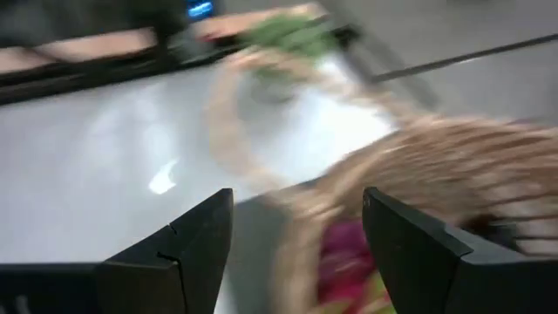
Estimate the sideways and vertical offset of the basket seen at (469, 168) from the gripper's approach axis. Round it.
Right: 0.16m, down: 0.04m
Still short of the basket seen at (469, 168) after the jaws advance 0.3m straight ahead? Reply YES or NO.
NO
